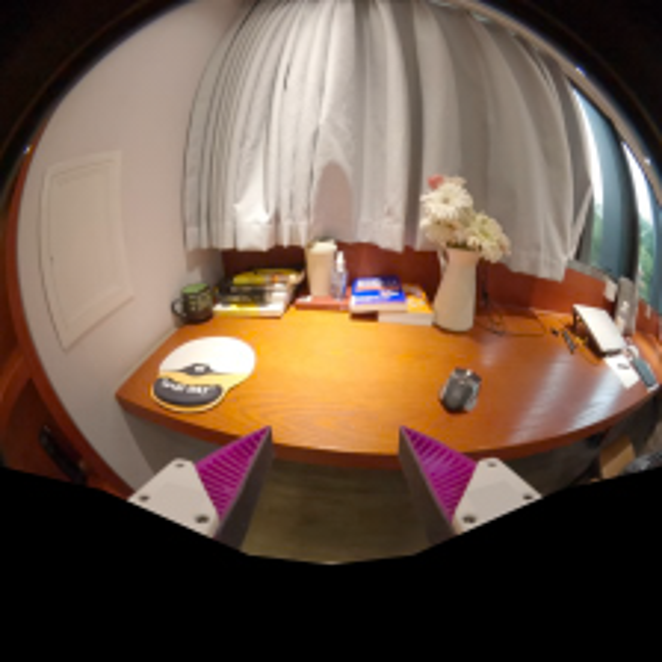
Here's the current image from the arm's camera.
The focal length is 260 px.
How far would I have to move to get from the blue book near (379, 294) to the small dark mouse near (462, 388) in a straight line?
roughly 37.8 centimeters
Estimate the true distance between the curved wooden desk near (341, 385) and the pale cylinder near (323, 267).
roughly 37.5 centimeters
how about the curved wooden desk near (341, 385), is it farther than 80 centimeters from the camera
Return a boolean.
false
Report the depth value at the small dark mouse near (462, 388).
roughly 39.6 centimeters
Along the viewing direction, how far away is the pale cylinder near (323, 267)?
roughly 71.5 centimeters
I want to know how far point (350, 267) is from point (270, 166).
roughly 41.8 centimeters
the depth at the blue book near (379, 294)?
roughly 70.4 centimeters
